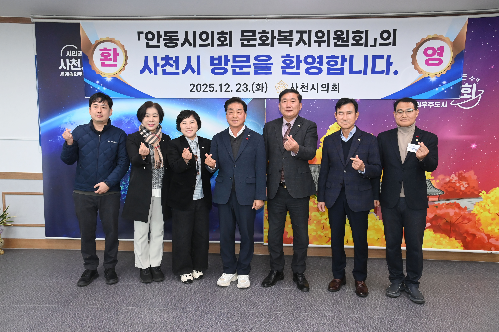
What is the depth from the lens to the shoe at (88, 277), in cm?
346.4
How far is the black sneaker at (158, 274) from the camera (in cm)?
357.7
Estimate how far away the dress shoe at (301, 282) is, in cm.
339.7
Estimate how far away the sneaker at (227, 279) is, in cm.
347.2
